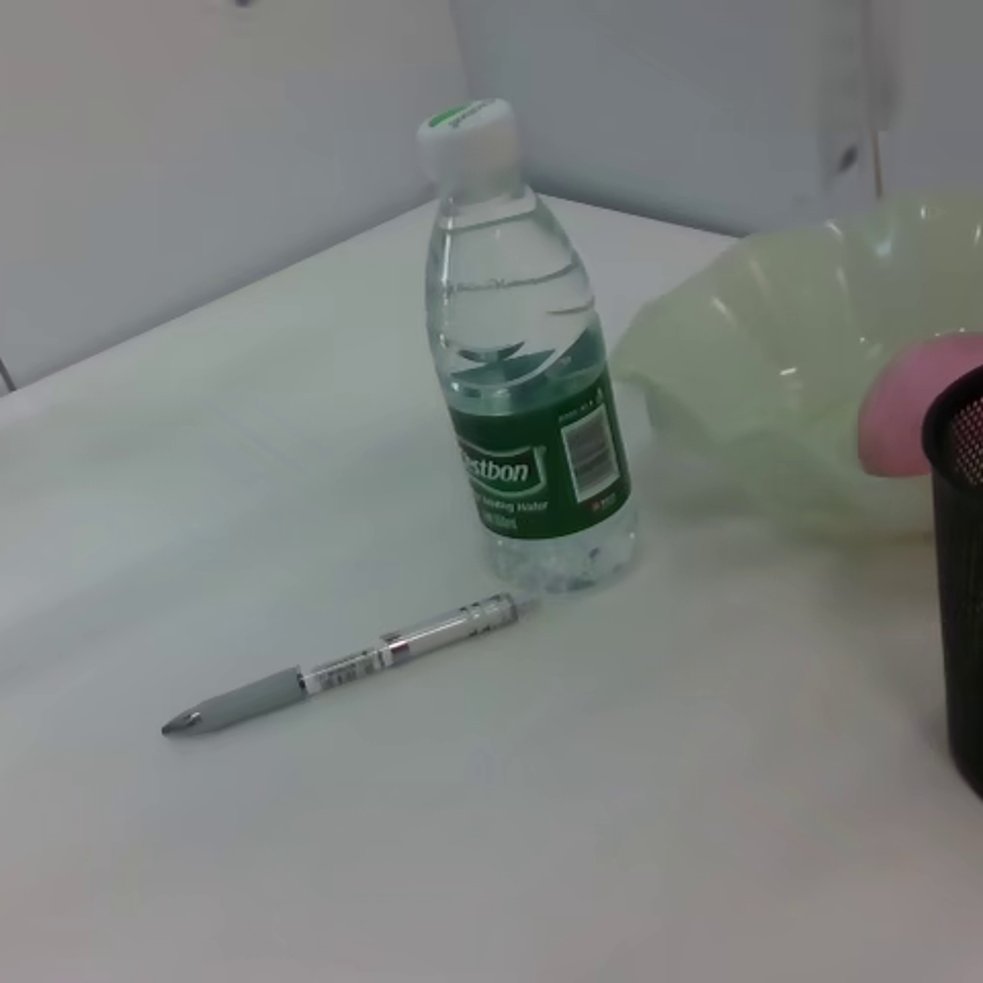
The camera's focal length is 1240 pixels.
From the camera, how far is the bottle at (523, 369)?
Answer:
It's roughly 0.418 m from the lens.
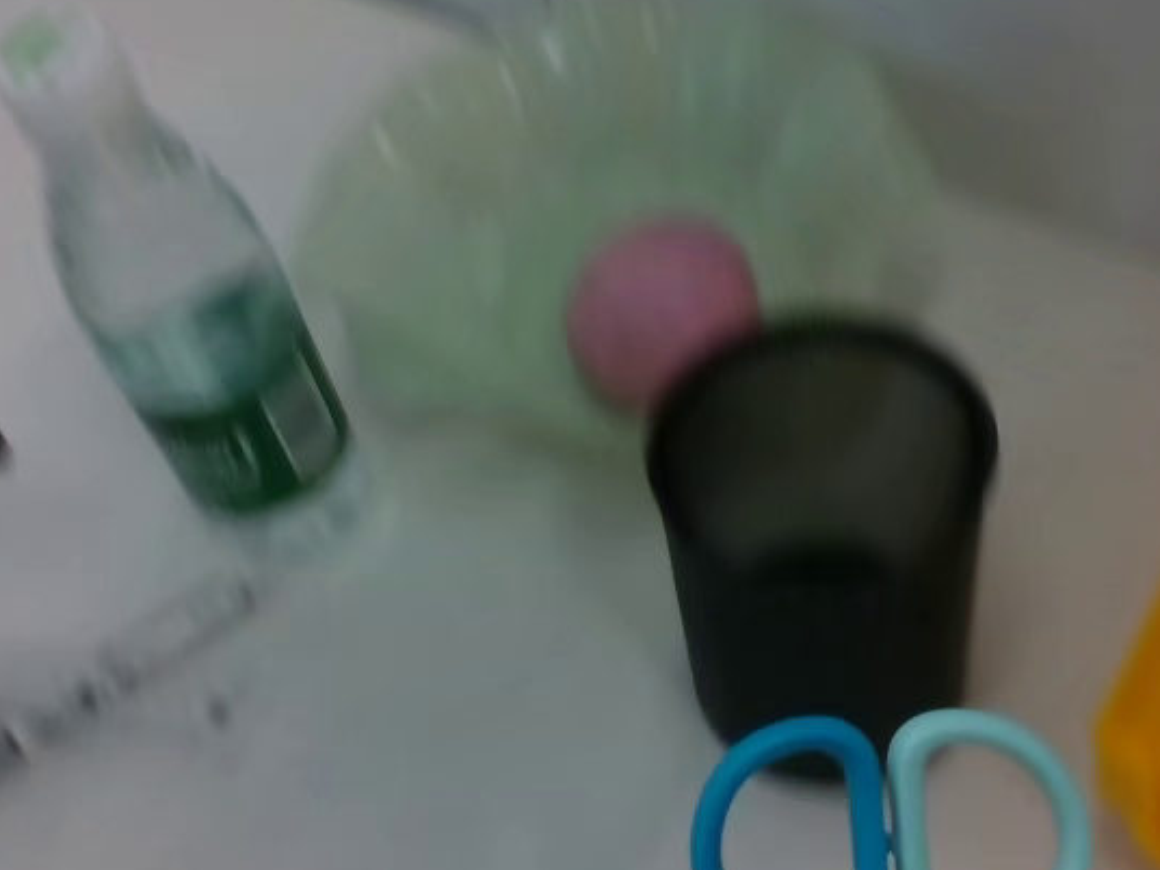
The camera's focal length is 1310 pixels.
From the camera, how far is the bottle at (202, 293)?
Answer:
It's roughly 0.365 m from the lens.
